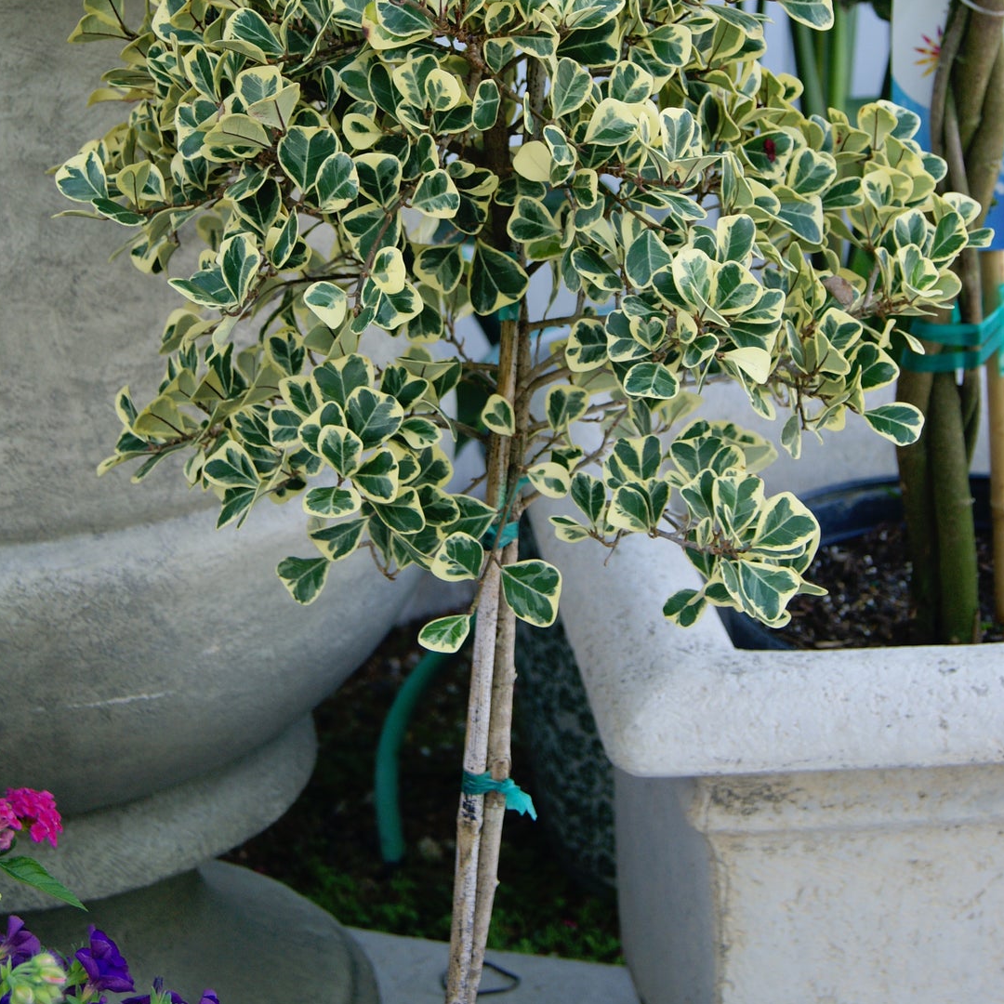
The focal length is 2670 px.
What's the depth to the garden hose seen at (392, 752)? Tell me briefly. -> Around 2.25 m.
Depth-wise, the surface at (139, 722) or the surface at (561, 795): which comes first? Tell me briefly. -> the surface at (139, 722)
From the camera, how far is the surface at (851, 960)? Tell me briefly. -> The surface at (851, 960) sits about 1.54 m away.
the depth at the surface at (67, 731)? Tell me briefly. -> Somewhere near 1.63 m.
